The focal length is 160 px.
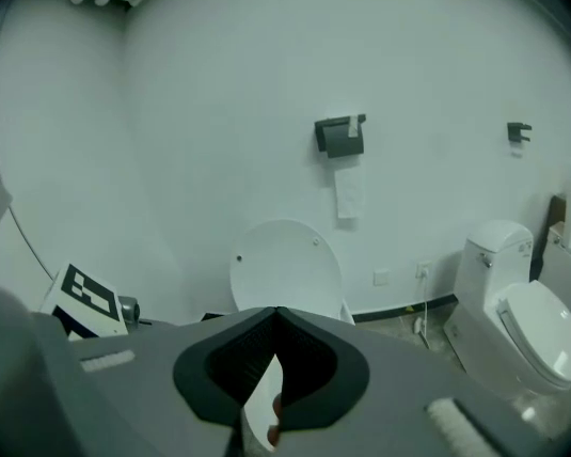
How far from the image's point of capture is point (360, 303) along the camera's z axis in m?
0.844

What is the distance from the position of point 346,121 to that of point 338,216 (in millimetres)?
359

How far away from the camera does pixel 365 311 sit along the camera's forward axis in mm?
857

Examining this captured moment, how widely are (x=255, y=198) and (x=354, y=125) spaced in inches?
19.45

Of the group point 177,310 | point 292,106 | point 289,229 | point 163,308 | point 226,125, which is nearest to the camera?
point 289,229

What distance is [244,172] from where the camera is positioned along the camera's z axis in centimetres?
68.9

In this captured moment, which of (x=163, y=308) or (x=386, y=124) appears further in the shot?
(x=163, y=308)

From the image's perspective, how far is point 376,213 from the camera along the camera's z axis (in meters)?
0.659

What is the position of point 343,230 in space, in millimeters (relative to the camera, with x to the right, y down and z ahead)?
(262, 7, 714)

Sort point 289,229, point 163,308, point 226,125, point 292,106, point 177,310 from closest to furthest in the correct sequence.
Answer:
point 289,229 → point 292,106 → point 226,125 → point 163,308 → point 177,310

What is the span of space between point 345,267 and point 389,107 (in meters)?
0.739

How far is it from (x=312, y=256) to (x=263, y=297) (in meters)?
0.221

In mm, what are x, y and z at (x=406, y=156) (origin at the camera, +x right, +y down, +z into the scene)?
(497, -297, 550)

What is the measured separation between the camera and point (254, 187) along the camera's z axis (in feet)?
2.322

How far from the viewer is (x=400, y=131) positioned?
1.701 ft

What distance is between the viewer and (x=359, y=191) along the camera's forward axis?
0.598m

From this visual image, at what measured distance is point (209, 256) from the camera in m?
0.899

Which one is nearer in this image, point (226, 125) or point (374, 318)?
point (226, 125)

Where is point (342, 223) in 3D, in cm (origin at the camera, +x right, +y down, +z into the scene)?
(25.4, -2.2, 70.4)

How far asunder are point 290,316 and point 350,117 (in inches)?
23.58

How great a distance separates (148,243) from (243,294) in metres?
0.776

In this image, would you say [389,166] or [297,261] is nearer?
[297,261]

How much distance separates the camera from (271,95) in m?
0.546
